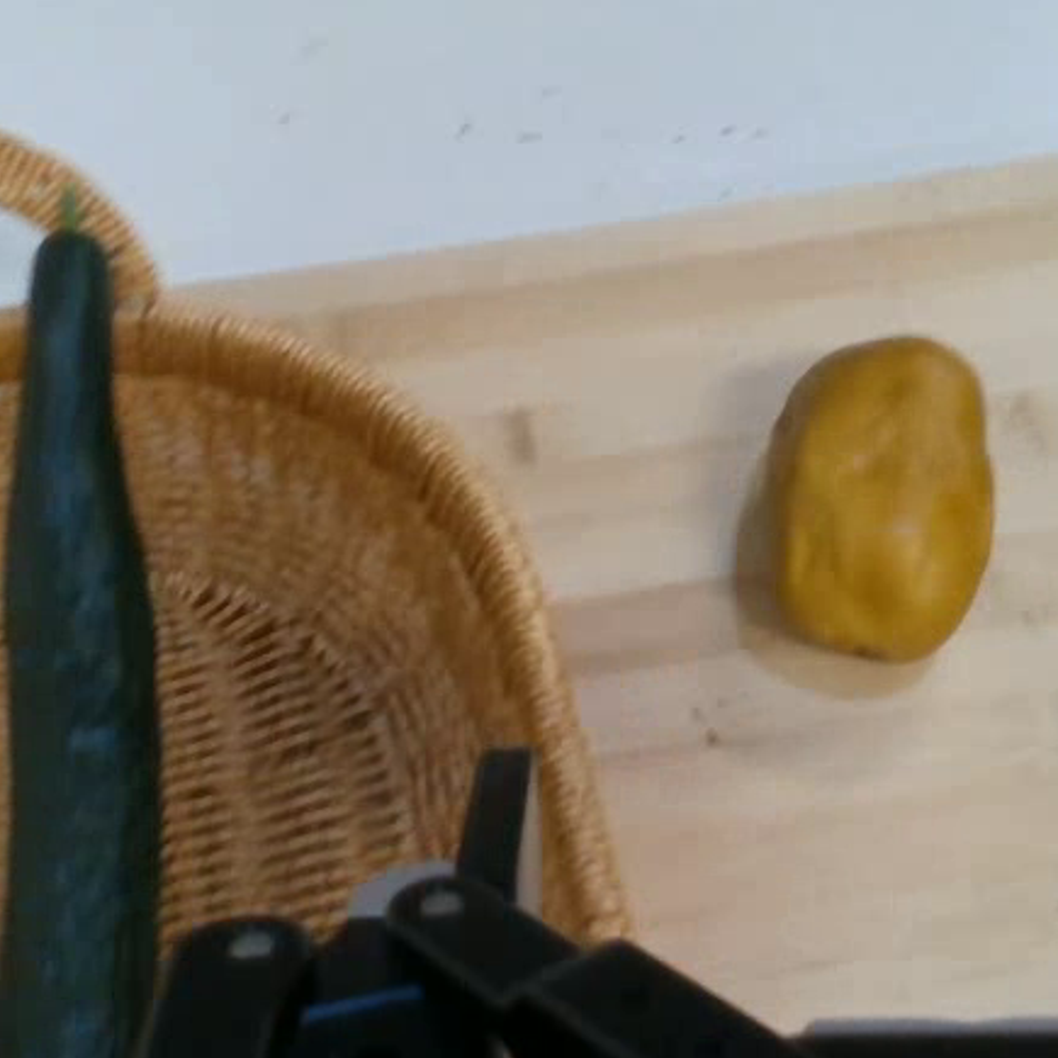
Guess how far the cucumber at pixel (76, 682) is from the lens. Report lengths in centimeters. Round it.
About 34 cm.

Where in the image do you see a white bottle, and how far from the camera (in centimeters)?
No white bottle in view.

